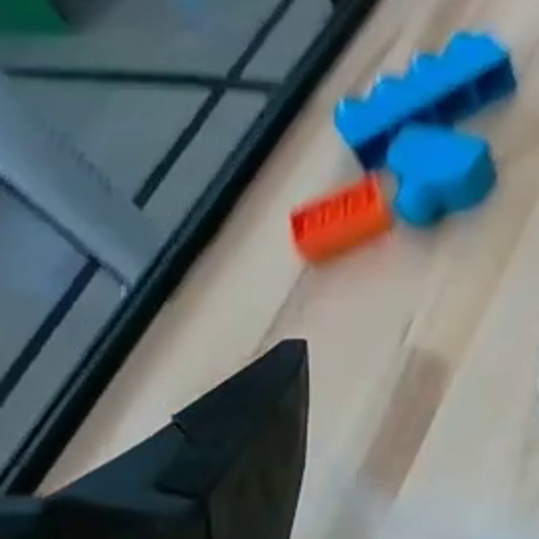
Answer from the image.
**Question:** In this photo, which edge of the blue block near x=458, y=78 faces toward the orange block near x=343, y=220: right or left?
**Answer:** left

**Question:** Which of the blue block near x=458, y=78 or the orange block near x=343, y=220 could be slid right, as the camera sees it, without getting any closer to the other?
**Answer:** the blue block

**Question:** If a scanner read this picture from top to bottom, which of the orange block near x=343, y=220 or the blue block near x=458, y=78 would get scanned last?
**Answer:** the orange block

**Question:** If this photo were turned upside down, which would then appear higher in it: the orange block near x=343, y=220 or the blue block near x=458, y=78?
**Answer:** the orange block

